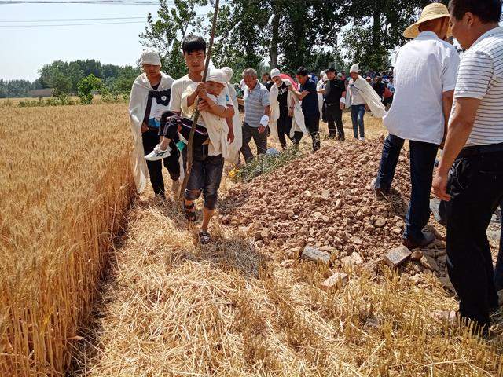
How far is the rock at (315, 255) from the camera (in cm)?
326.5
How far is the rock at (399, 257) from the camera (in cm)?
306.1
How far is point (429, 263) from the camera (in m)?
3.04
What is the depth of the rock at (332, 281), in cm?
282.8
